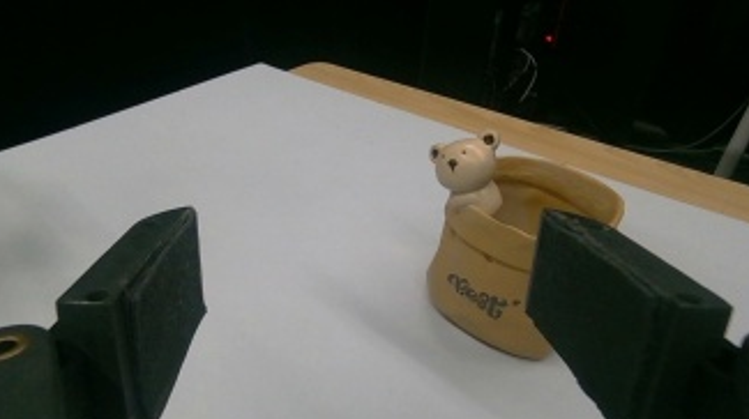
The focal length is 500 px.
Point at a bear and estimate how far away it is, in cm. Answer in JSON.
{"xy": [464, 157], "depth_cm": 22.4}
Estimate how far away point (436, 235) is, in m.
0.34
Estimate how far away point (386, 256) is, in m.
0.33
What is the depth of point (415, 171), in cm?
41.5
